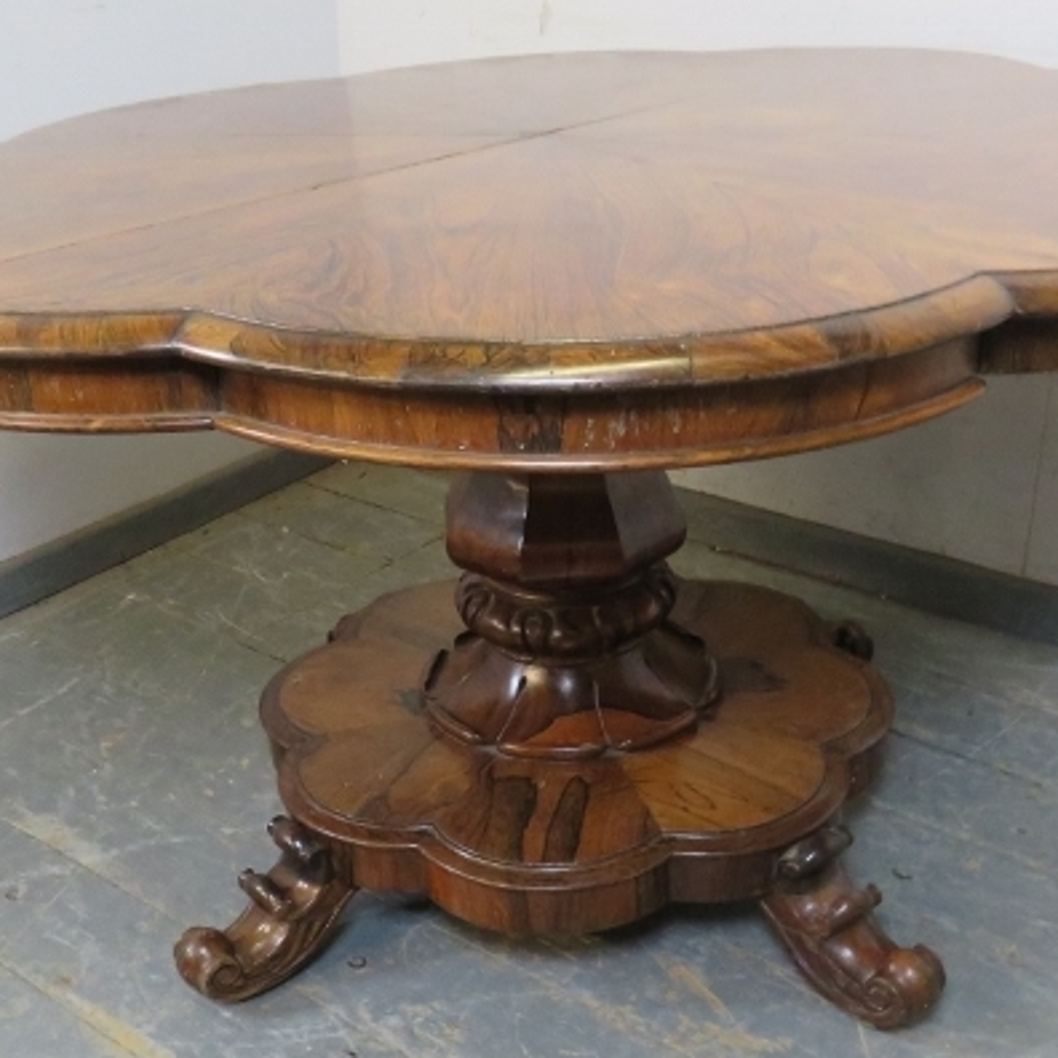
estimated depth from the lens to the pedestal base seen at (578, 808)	202.1 centimetres
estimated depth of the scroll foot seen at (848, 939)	195.6 centimetres
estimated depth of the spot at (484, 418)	148.7 centimetres
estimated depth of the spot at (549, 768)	209.0 centimetres
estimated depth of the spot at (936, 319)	152.4 centimetres
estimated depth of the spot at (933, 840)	220.4 centimetres
